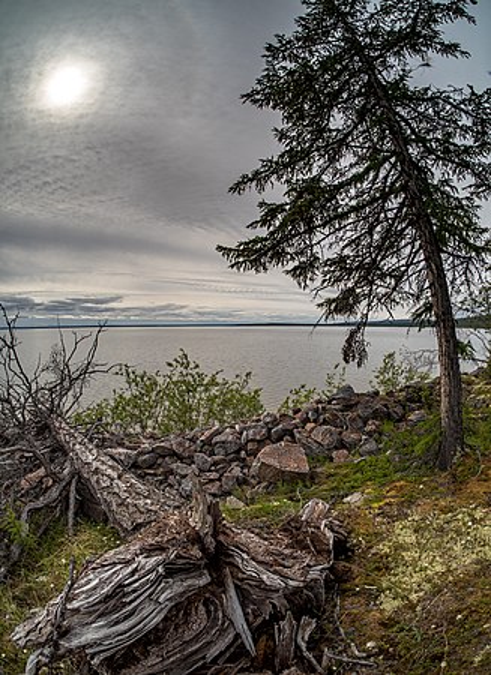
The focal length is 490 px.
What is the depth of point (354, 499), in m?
5.746
